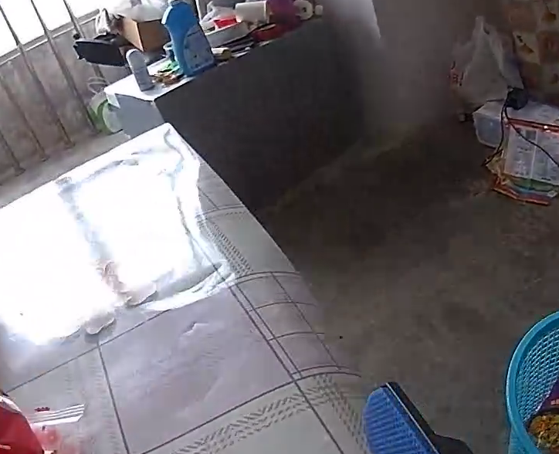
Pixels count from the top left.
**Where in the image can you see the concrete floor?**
x=447, y=232

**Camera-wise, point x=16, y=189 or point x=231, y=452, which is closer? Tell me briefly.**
Measured from the camera, the closer of point x=16, y=189 and point x=231, y=452 is point x=231, y=452.

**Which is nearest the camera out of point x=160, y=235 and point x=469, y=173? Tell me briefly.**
Looking at point x=160, y=235 and point x=469, y=173, what sits nearer the lens is point x=160, y=235.

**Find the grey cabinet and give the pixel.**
x=254, y=116

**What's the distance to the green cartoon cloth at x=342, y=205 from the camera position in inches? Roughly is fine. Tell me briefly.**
I'd need a view that shows the green cartoon cloth, and this one doesn't.

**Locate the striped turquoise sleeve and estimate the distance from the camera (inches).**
This photo doesn't show any striped turquoise sleeve.

